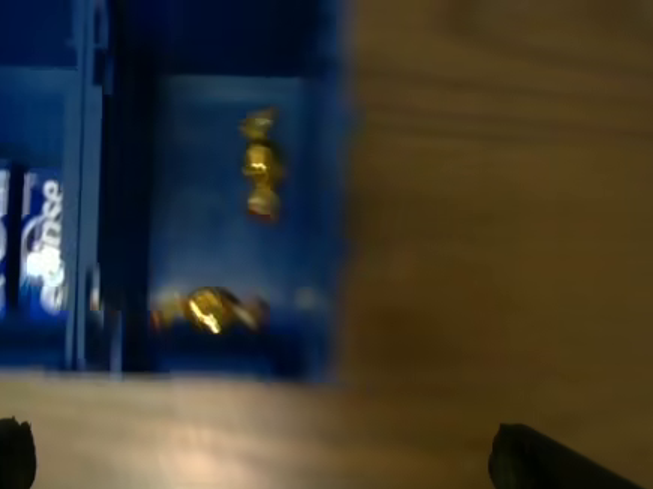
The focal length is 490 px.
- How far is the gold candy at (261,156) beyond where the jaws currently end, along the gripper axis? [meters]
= 0.184
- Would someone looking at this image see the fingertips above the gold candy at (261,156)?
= no
